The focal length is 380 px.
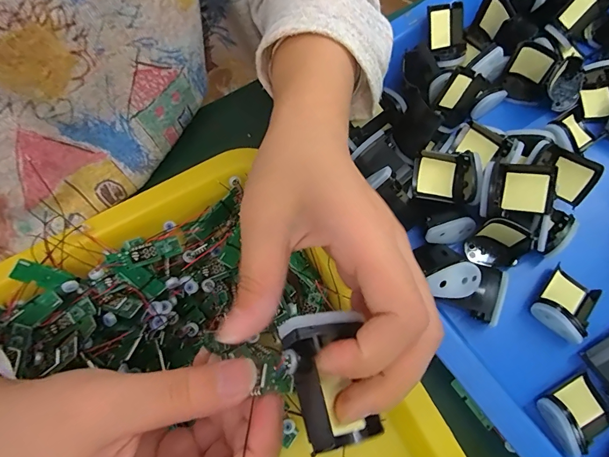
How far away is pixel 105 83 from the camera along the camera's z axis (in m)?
0.232

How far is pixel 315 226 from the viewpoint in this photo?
0.469 feet

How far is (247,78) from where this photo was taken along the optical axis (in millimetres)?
366

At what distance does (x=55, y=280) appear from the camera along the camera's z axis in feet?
0.812

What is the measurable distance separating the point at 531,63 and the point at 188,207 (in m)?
0.272

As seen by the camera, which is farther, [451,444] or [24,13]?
[451,444]

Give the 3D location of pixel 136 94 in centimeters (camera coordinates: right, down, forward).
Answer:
(-10.2, -8.2, 24.6)

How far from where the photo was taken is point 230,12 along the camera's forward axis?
291 mm

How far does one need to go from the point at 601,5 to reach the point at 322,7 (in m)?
0.245

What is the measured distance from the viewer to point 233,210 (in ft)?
0.906

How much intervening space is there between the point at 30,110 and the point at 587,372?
1.169ft

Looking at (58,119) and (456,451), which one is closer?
(456,451)

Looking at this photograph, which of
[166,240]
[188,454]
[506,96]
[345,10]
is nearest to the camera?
[188,454]

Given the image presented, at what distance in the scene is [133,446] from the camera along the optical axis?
0.139 metres

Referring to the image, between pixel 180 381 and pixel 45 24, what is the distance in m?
0.172

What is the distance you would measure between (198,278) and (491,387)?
0.608ft

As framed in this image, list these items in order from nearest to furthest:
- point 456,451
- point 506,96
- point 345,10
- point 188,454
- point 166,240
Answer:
1. point 188,454
2. point 456,451
3. point 345,10
4. point 166,240
5. point 506,96

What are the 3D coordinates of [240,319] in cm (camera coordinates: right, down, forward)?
(-2.4, 3.4, 14.8)

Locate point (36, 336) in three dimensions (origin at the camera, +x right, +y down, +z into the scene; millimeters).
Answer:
(-160, 65, 247)

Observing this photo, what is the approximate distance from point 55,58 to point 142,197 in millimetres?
89

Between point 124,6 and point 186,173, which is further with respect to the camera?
point 186,173

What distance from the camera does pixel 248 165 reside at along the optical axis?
261 millimetres

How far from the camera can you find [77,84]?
220 millimetres
